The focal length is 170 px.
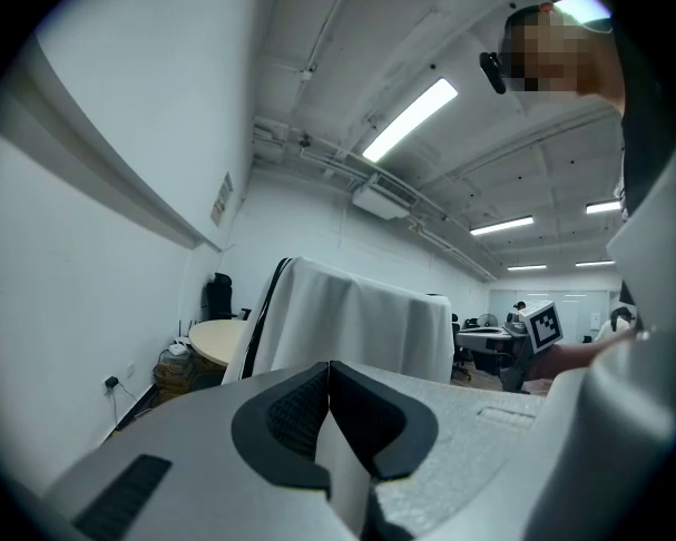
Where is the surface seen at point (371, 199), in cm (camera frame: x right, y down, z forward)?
(58.5, -123.6, 280.8)

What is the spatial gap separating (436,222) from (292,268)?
444.4 centimetres

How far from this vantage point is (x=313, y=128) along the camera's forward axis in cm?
195.1

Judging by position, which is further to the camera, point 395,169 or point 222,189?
point 395,169

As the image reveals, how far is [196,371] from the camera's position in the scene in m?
1.069

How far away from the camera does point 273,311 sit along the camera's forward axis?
0.168m

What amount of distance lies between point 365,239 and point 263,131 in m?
2.489

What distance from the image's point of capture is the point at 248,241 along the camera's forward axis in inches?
93.77

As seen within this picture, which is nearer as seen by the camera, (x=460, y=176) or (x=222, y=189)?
(x=222, y=189)

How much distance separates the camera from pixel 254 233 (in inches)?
95.54

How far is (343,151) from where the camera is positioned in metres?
2.078

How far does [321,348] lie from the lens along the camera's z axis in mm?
158

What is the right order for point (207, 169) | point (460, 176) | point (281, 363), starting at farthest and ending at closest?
1. point (460, 176)
2. point (207, 169)
3. point (281, 363)

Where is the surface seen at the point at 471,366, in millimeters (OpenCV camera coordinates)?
(3296, 2320, 3166)

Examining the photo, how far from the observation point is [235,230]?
7.538ft

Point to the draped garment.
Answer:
(358, 324)

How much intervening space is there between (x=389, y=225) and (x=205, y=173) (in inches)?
131.43

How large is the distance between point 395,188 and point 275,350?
9.806ft
